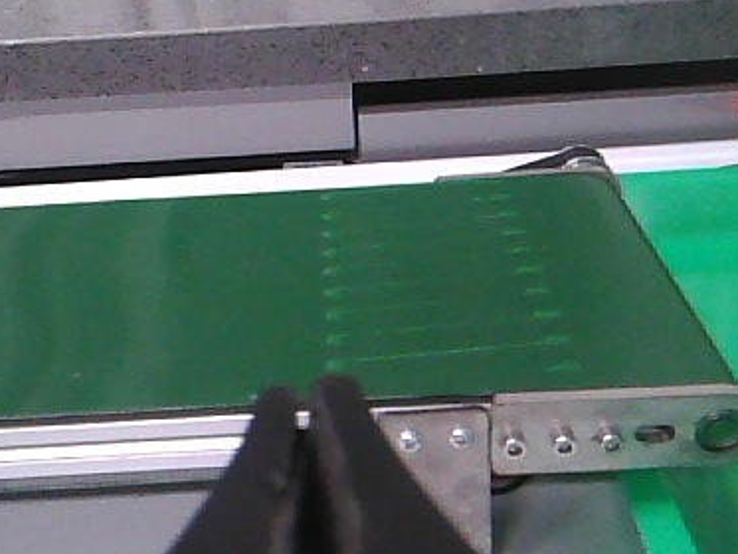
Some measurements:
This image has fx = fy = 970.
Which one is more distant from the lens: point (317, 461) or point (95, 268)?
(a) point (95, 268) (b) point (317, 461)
(a) point (95, 268)
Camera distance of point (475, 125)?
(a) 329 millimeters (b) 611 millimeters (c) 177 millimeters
(b) 611 millimeters
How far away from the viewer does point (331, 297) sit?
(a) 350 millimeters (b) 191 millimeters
(a) 350 millimeters
